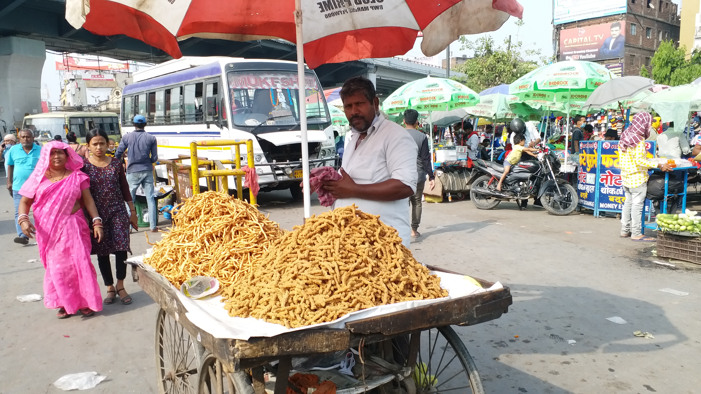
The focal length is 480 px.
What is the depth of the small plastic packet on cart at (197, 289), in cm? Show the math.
Edges: (181, 292), (218, 280)
Real span ≈ 19.9 cm
Span in the image = √((218 - 181)² + (292 - 280)²) = 39 px
Distance from the camera = focal length · real span / span in the image = 480 · 19.9 / 39 = 244.9 cm
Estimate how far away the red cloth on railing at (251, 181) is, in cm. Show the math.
Edges: (249, 167), (253, 195)
Real span ≈ 28.7 cm
Span in the image = √((253 - 249)² + (195 - 167)²) = 28 px
Distance from the camera = focal length · real span / span in the image = 480 · 28.7 / 28 = 492.0 cm
